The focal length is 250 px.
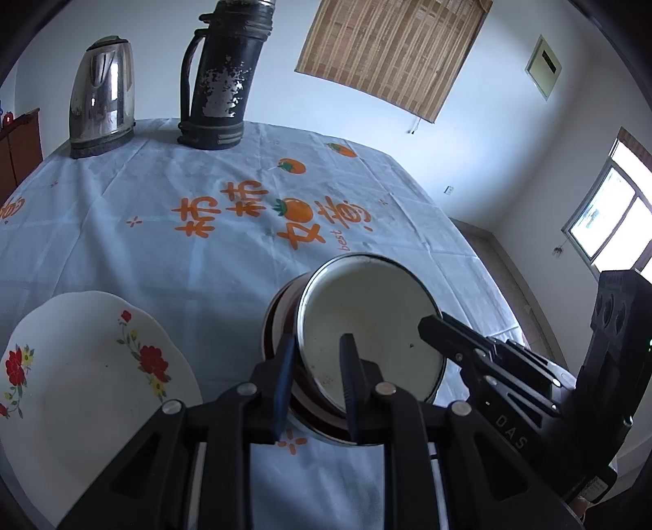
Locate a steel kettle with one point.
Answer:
(102, 93)

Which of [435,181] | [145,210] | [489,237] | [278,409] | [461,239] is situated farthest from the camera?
[489,237]

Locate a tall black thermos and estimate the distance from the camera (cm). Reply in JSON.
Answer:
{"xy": [220, 81], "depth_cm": 29.4}

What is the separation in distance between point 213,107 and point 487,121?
8.193 ft

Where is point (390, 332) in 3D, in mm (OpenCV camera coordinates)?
(52, 39, 173)

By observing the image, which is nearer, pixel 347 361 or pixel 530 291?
pixel 347 361

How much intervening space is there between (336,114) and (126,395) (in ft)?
6.18

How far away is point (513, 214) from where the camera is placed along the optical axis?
97.36 inches

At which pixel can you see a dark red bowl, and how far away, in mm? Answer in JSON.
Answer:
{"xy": [277, 322], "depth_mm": 139}

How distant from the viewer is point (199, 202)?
0.28 metres

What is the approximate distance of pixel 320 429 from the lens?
10.9 cm

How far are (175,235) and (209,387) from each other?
167mm

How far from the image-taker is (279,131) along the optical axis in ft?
1.81

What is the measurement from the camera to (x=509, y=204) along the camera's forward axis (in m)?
2.45

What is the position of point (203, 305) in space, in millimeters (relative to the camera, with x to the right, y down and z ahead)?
(-99, 23, 199)

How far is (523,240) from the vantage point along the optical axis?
91.92 inches

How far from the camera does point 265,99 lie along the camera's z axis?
1322 mm

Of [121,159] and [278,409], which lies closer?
[278,409]

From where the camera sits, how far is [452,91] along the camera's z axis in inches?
54.73

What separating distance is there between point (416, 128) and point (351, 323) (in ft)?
6.88

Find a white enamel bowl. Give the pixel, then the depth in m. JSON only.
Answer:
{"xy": [366, 326], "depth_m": 0.175}
